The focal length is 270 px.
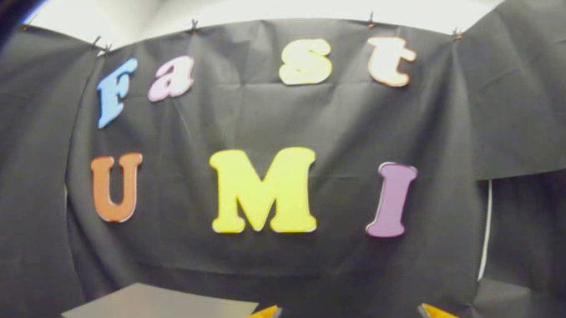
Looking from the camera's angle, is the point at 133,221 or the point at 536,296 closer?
the point at 536,296

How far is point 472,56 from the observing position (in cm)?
79.9

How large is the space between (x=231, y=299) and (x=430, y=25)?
1.556m

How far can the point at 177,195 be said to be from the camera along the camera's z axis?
3.117 ft

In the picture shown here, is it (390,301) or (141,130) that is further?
(141,130)

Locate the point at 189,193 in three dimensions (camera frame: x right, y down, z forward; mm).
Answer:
(-352, 126, 944)

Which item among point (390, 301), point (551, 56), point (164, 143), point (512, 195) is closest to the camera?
point (551, 56)

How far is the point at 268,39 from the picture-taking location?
3.256 ft

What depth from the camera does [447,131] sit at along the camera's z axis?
0.852m

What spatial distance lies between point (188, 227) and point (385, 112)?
2.802ft

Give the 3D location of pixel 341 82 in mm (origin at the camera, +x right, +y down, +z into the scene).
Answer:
(195, -327, 932)

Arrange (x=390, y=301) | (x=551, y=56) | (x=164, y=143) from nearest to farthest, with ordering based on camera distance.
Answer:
(x=551, y=56), (x=390, y=301), (x=164, y=143)

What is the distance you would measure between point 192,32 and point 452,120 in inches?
46.86

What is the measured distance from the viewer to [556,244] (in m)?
0.409

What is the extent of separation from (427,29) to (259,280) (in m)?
1.374

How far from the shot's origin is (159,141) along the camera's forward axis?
98.5cm

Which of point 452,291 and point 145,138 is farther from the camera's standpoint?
point 145,138

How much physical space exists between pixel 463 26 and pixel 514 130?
27.77 inches

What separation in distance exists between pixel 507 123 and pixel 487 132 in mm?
108

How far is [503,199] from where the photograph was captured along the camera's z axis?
0.680m

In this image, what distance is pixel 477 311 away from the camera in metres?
0.611

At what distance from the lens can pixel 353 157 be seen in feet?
2.920

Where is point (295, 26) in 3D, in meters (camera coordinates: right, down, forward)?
(0.004, -0.639, 0.992)
